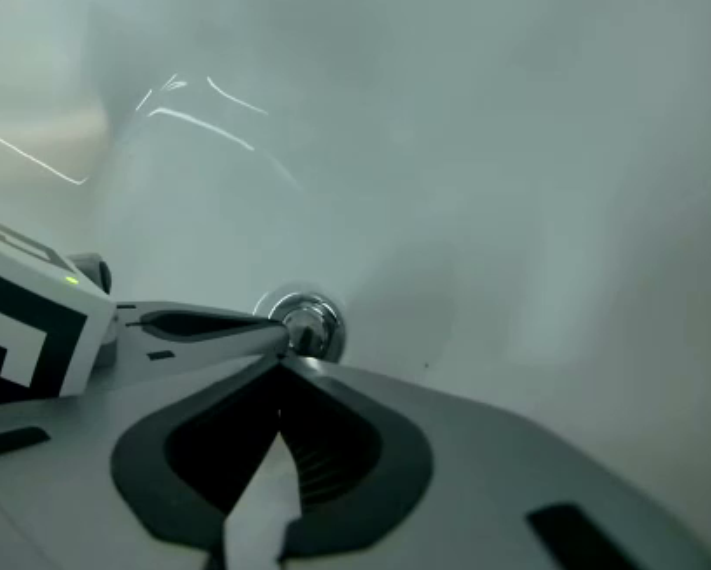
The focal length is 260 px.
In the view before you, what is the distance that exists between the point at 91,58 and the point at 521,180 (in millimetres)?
777

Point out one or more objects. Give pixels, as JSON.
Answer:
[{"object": "stopper", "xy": [304, 323]}]

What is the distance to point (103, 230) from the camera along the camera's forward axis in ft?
1.069

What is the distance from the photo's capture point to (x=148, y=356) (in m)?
0.084

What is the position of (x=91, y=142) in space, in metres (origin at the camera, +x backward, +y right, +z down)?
(-0.351, -0.604, -0.319)

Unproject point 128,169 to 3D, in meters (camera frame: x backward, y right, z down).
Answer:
(-0.328, -0.406, -0.199)

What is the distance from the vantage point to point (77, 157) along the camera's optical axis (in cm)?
33.9

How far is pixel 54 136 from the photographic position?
0.286m

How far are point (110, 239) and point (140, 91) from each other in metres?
0.333

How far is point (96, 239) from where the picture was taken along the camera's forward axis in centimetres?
32.9

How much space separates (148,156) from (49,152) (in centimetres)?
36.7

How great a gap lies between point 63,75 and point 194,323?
0.751 meters

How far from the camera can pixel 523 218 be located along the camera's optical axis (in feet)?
0.454

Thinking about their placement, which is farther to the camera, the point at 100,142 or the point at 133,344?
the point at 100,142

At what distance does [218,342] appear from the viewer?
0.110 m

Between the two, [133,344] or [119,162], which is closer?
[133,344]

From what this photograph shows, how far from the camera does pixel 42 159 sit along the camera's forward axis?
280 mm
